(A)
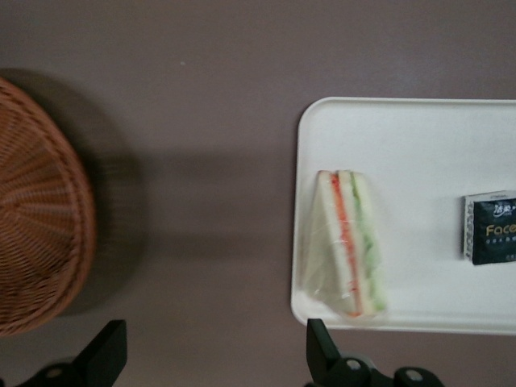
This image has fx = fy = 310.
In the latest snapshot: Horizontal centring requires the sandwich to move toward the left.
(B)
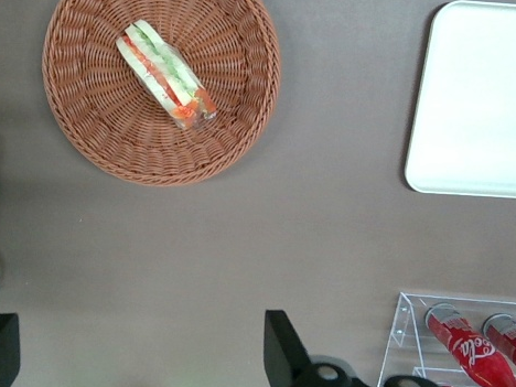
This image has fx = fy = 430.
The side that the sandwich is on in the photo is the left.
